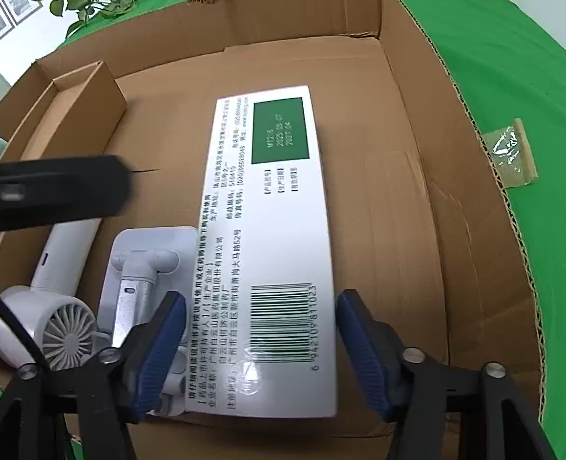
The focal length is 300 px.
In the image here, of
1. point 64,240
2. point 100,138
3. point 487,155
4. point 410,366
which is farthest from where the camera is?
point 100,138

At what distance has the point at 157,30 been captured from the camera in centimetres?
24.6

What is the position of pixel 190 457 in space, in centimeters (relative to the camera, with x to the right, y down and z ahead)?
(-4.6, 12.2, 12.2)

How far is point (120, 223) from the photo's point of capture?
19.6 centimetres

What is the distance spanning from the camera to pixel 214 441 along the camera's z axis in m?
0.126

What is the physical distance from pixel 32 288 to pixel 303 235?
0.160 m

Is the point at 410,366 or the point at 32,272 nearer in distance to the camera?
the point at 410,366

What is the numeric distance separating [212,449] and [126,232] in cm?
14.6

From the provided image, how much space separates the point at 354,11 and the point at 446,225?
0.219 m

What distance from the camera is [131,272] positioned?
0.152 metres

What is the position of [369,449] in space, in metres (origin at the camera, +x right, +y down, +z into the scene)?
(0.045, 0.107, 0.115)

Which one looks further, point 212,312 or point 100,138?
point 100,138

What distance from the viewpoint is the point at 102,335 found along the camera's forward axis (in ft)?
0.503

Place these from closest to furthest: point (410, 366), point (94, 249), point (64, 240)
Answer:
point (410, 366), point (64, 240), point (94, 249)

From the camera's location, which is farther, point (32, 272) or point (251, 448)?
point (32, 272)

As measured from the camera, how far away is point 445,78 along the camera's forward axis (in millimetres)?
133

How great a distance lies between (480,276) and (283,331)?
0.087 meters

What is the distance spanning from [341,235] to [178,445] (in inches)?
5.89

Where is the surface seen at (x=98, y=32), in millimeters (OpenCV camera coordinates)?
(-203, -222, 236)

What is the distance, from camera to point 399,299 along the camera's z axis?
0.478ft

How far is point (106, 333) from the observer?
0.509ft

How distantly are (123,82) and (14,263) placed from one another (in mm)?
258

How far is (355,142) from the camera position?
197mm
